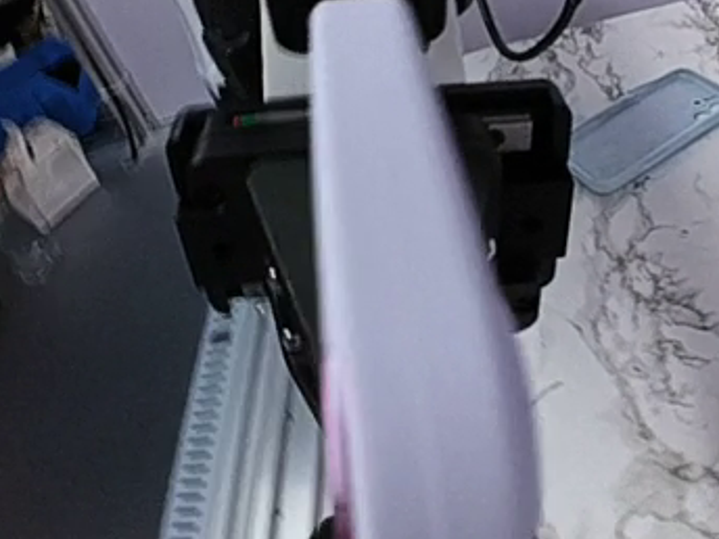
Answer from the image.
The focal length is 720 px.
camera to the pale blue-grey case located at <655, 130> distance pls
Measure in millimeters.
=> 529 mm.
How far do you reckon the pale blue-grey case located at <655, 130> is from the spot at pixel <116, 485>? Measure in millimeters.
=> 491 mm.
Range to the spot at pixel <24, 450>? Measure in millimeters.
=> 552 mm.
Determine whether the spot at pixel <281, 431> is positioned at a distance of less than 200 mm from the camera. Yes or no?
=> No.
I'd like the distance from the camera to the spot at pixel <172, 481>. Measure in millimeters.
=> 477 mm.
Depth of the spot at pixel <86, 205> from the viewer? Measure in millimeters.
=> 785 mm.
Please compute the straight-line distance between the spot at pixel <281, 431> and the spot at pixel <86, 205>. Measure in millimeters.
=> 441 mm.
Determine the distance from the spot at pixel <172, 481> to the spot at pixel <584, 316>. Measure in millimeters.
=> 298 mm.
